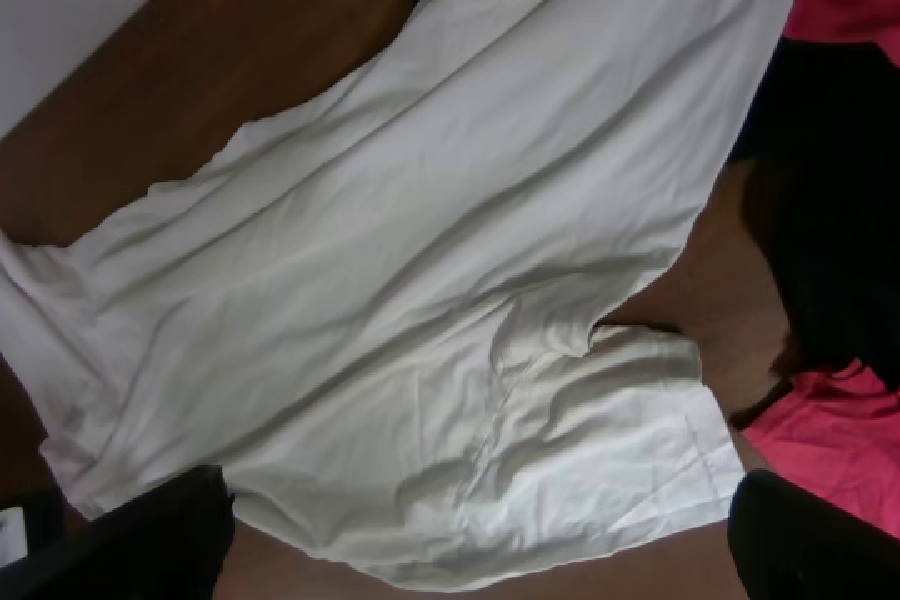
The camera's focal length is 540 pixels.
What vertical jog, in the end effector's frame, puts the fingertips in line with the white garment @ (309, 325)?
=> Go 121 mm down.
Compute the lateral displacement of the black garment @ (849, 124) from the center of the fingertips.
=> About 199 mm right.
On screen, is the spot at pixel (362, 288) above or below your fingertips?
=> The spot at pixel (362, 288) appears above the fingertips in the picture.
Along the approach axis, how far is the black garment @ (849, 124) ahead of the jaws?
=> The black garment @ (849, 124) is 233 mm ahead.
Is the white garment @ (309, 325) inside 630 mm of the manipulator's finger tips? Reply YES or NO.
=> YES
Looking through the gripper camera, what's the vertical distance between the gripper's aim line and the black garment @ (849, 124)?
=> Just 36 mm up.
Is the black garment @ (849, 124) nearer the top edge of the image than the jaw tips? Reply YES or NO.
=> YES.
